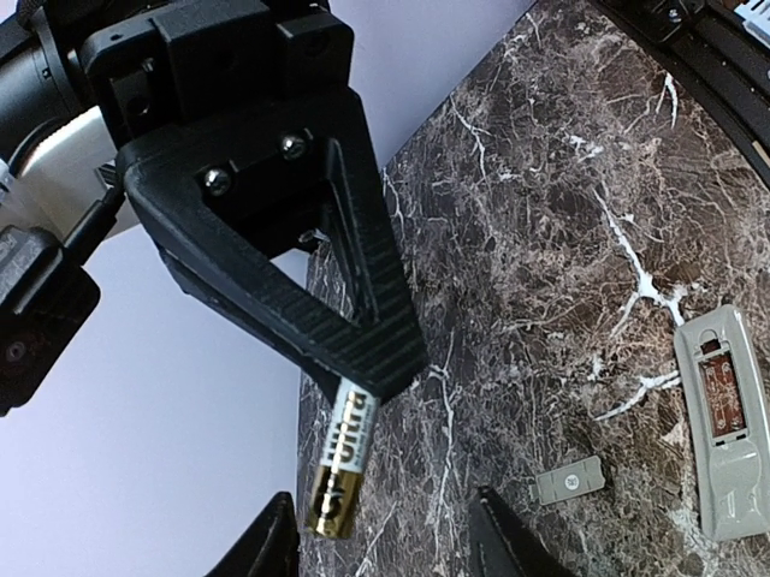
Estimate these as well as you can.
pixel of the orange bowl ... not in frame
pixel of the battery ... (339,460)
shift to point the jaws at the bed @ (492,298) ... bed not visible
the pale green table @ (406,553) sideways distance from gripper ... pale green table not found
